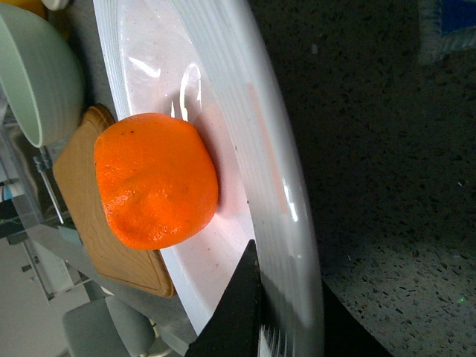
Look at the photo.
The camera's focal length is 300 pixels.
I'd like to know which is nearer the camera: the plate at x=275, y=185 or the orange at x=156, y=190.
Answer: The plate
Hey, how wide's the orange at x=156, y=190?
Answer: 0.059 meters
